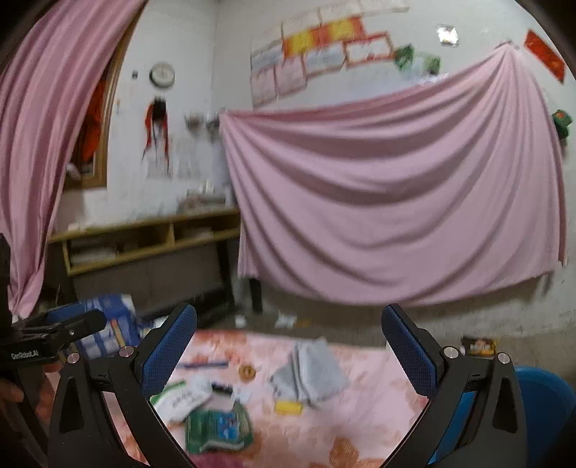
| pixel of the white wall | (202, 119) |
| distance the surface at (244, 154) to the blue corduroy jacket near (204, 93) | Not in frame |
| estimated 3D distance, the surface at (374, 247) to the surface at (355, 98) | 74 cm |
